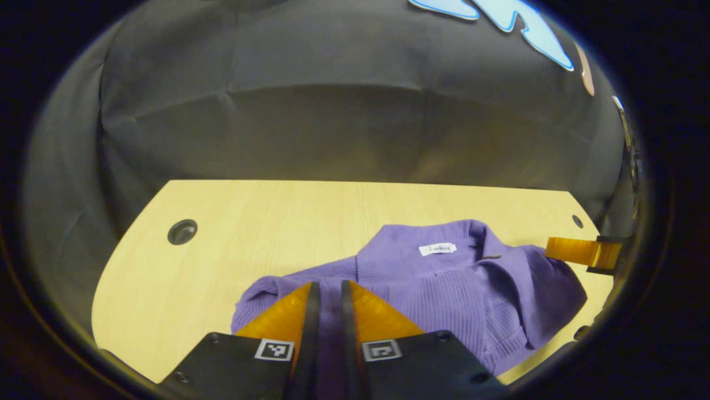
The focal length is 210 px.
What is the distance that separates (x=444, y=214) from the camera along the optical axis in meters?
0.32

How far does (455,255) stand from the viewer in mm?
237

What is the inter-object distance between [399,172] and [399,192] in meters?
0.04

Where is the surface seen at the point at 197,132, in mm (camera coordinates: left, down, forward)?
(293, -146, 291)

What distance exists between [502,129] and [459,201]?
0.18 m

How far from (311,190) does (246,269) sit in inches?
7.27

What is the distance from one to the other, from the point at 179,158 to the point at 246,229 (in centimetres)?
27.1

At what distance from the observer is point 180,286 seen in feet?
0.55

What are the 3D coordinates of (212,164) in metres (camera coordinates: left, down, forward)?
(0.284, -0.082, 0.341)

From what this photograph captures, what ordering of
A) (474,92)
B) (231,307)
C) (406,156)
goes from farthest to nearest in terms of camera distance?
(406,156), (474,92), (231,307)

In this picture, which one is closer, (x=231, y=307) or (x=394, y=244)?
(x=231, y=307)

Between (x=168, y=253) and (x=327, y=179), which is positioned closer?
(x=168, y=253)

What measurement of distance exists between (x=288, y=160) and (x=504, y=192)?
47.2 centimetres

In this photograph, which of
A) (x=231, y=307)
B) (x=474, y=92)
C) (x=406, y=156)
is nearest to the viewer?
(x=231, y=307)

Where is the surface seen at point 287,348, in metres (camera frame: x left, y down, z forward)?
(0.025, 0.070, 0.061)

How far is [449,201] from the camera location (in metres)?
0.35

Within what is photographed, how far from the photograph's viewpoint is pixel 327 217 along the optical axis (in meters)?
0.30

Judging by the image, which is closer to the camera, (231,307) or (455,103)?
(231,307)

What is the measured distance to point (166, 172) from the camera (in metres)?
0.33

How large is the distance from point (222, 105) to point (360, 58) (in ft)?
0.79

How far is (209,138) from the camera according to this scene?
0.999ft

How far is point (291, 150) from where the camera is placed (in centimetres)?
33.4

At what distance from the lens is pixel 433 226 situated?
10.96 inches
